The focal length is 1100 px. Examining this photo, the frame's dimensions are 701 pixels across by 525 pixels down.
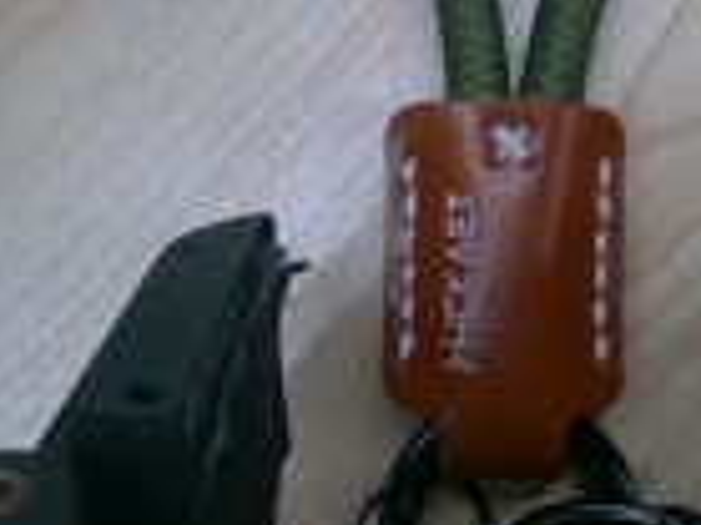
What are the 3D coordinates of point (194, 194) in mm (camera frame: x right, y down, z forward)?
(-18, -8, 127)

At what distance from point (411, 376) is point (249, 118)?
1.41 inches

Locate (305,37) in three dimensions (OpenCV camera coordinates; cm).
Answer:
(-0.5, -2.6, 12.7)

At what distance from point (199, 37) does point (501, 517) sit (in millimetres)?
65

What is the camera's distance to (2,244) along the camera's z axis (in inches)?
5.09

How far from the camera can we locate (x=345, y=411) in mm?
124

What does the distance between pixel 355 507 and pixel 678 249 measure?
0.152 ft

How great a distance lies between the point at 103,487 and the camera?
0.07 metres

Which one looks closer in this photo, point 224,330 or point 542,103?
point 224,330

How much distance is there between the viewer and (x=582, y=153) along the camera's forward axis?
0.367ft

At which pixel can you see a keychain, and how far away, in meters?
[501,280], 0.113 meters

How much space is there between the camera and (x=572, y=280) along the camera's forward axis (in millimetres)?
113

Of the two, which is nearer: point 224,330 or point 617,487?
point 224,330

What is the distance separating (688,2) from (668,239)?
2.7 centimetres

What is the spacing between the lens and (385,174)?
0.388ft

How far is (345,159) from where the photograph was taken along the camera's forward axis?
126 millimetres

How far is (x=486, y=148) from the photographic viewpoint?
112 mm
